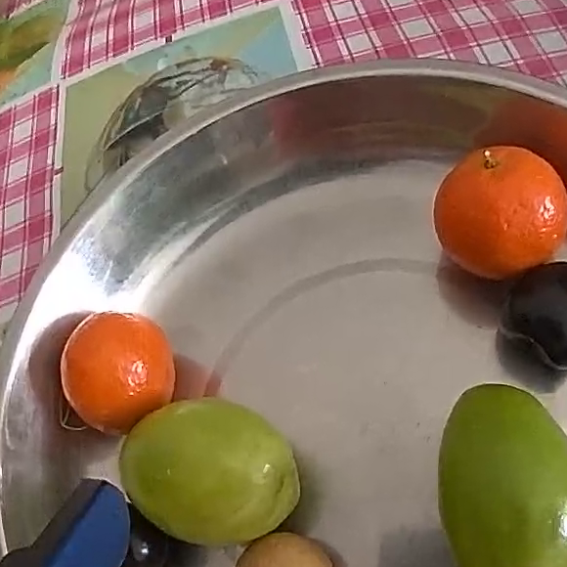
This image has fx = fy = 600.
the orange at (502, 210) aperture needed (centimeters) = 4.1
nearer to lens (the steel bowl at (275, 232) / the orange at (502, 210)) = orange
